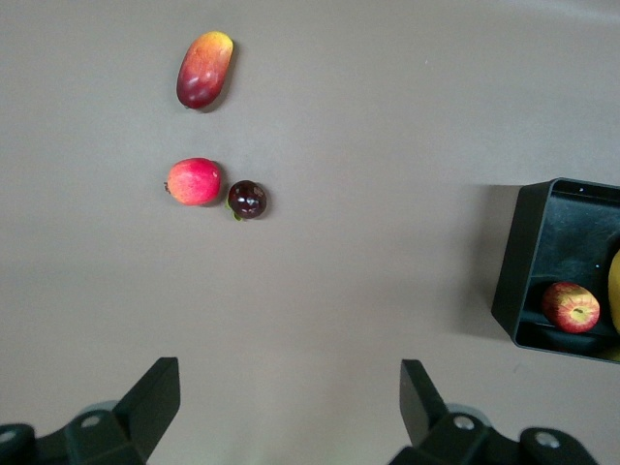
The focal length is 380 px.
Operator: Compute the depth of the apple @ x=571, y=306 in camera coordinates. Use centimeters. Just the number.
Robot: 55.2
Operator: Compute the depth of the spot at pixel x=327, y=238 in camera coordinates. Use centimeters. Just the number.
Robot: 62.6
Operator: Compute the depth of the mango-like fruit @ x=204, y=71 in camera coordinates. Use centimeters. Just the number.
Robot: 55.3
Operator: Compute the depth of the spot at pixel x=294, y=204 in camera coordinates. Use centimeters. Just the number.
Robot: 62.2
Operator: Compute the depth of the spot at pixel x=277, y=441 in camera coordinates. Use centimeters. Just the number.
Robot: 68.2
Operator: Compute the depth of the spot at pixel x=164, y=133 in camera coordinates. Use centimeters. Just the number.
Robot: 61.9
